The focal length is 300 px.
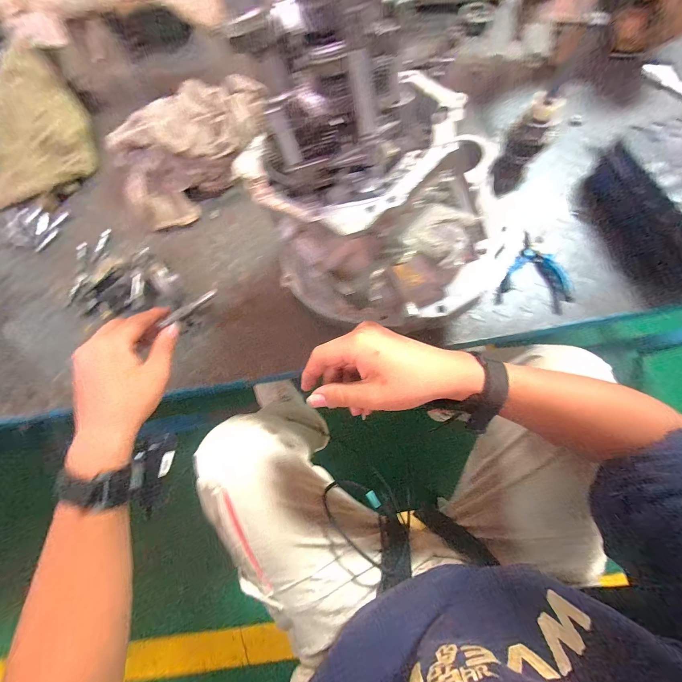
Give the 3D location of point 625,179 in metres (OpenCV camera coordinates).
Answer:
(0.458, -0.260, 0.480)

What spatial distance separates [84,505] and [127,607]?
123 millimetres

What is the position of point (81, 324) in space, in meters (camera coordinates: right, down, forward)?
(-0.416, -0.027, 0.479)

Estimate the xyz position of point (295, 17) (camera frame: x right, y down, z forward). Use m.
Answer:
(-0.034, -0.245, 0.226)

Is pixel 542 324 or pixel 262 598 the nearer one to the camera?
pixel 262 598

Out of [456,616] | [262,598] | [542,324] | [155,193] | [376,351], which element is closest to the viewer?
[376,351]

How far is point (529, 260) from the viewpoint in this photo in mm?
494

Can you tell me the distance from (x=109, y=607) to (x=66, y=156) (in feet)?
2.32

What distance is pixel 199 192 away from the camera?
54.4 centimetres

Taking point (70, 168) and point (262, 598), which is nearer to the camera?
point (262, 598)

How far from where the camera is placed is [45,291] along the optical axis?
50.3 centimetres

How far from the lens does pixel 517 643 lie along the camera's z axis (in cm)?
25.2

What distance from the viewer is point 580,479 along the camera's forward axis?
1.137ft

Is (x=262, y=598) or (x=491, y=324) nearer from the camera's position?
(x=262, y=598)

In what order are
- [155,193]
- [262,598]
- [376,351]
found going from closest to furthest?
[376,351] < [262,598] < [155,193]

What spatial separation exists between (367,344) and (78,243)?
1.923 ft

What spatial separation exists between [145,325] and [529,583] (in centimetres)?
47.5

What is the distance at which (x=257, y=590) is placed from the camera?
370 mm

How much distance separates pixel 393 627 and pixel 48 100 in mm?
935

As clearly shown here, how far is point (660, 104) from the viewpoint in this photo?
1.596 feet

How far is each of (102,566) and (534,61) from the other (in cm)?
102.1

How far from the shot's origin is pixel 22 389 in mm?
451

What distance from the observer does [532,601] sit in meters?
0.28
